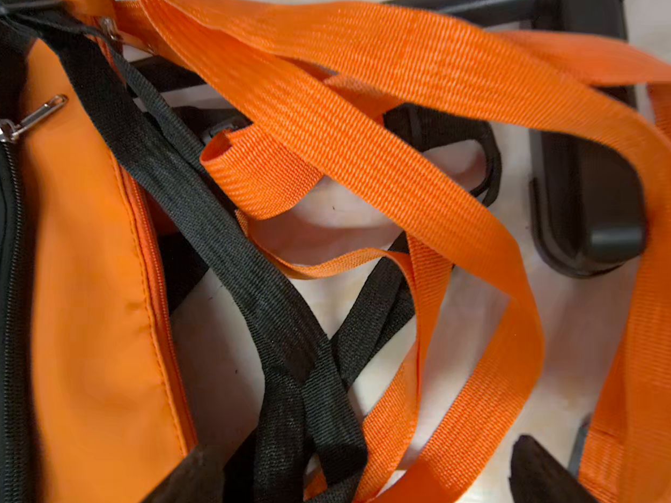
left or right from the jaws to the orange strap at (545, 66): Right
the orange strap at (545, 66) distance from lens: 0.110 metres
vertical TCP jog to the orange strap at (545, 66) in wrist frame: Up by 0.087 metres
